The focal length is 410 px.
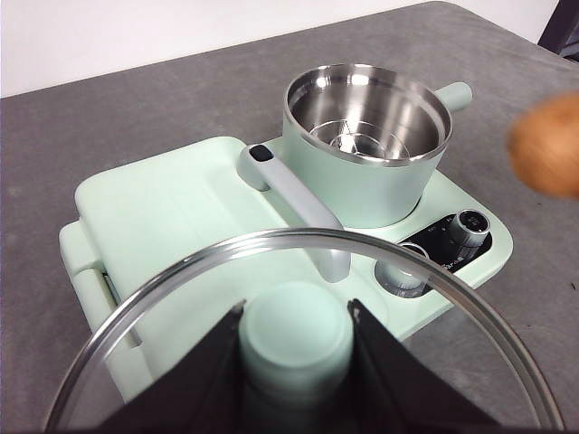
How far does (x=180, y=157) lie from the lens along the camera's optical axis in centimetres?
39.3

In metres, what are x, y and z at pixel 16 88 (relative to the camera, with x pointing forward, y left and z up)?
(0.575, 0.391, 0.181)

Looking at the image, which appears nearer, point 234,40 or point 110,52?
point 110,52

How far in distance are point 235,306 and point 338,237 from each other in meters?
0.078

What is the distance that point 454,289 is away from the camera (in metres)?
0.160

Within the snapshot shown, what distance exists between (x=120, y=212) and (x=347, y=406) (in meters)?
0.289

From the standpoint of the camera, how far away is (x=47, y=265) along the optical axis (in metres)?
0.398

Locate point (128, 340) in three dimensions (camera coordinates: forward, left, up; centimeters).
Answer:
(27.8, 11.3, -8.3)

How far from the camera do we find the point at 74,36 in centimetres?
57.4

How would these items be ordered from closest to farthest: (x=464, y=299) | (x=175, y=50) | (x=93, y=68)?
(x=464, y=299)
(x=93, y=68)
(x=175, y=50)

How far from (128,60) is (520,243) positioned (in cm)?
60.9

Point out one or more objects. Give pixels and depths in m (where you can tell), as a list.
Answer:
- glass lid [272, 272]
- steamer [366, 136]: 0.448 m

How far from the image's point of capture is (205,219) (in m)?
0.344

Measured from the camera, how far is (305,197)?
321mm

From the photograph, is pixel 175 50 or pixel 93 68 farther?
pixel 175 50

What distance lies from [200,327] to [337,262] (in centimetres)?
10.7

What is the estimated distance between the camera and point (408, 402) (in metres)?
0.072

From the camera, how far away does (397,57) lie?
75.4 cm
